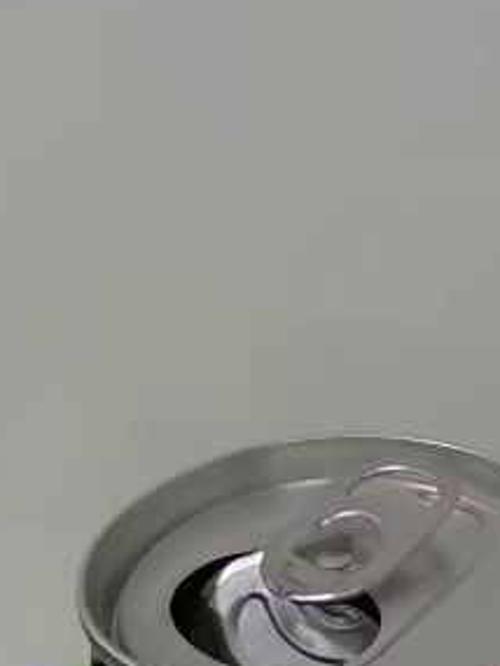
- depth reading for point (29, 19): 13.9 in
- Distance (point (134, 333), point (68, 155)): 2.7 in
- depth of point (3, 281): 16.4 in
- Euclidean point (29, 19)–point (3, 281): 4.4 in
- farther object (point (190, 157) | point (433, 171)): point (190, 157)
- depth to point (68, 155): 14.0 in
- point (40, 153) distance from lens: 14.5 in
